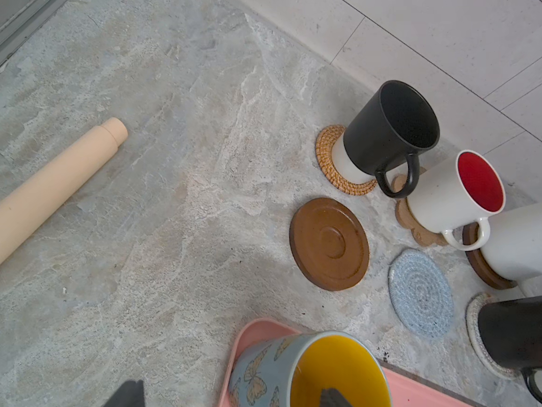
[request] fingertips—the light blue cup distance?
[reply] 135 mm
